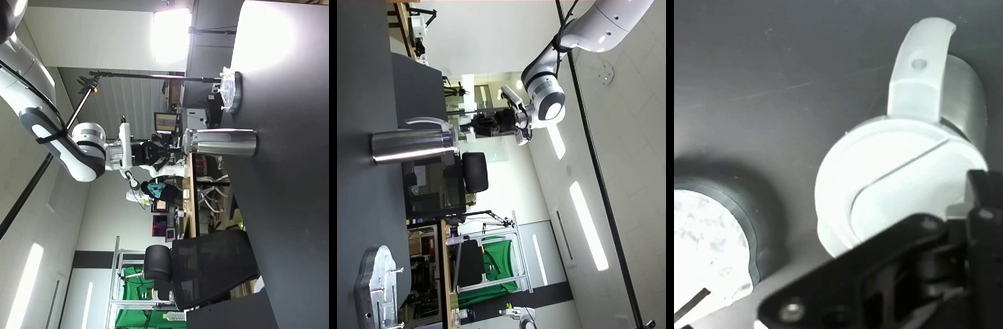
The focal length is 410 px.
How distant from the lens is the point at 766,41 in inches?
17.23

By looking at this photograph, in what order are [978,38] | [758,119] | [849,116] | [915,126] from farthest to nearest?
[758,119] > [849,116] > [978,38] > [915,126]

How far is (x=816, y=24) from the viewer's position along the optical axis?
0.416m

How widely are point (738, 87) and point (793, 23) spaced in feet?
0.315

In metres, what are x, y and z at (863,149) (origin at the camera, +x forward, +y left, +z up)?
(0.191, -0.012, 0.007)

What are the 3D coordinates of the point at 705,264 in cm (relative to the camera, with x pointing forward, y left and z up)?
(54.7, 16.1, -12.4)

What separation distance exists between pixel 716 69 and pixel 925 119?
332 mm

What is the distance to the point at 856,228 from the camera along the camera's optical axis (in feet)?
0.659

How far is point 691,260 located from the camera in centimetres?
55.1

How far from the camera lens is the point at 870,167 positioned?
0.192m

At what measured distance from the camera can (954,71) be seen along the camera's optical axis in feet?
1.080

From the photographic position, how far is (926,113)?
196 millimetres

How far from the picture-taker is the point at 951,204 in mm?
175

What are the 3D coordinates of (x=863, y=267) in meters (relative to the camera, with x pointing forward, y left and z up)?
(0.101, -0.006, -0.025)

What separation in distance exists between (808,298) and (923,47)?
0.155 meters

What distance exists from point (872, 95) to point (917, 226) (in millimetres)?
324

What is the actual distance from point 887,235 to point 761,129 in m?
0.382

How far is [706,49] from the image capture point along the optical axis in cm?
46.0

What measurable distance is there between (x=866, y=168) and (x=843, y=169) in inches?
0.45

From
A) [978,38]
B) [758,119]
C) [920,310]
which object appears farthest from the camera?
[758,119]

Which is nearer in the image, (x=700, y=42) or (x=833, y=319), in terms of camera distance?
(x=833, y=319)

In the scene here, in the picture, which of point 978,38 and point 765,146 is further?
point 765,146

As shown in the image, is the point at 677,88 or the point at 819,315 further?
the point at 677,88
